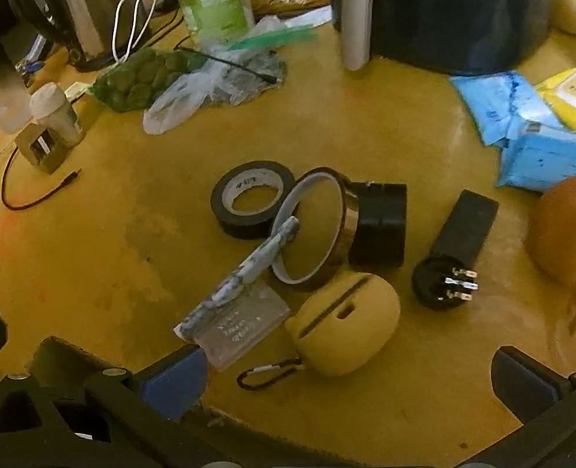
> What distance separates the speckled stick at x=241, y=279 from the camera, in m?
around 0.304 m
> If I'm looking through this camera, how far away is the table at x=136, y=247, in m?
around 0.374 m
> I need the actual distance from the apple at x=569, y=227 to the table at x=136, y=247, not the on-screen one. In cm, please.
around 34.2 cm
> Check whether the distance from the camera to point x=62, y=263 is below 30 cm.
no
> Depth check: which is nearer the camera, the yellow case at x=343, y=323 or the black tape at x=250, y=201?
the yellow case
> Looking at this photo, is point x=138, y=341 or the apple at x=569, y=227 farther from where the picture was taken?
point x=138, y=341
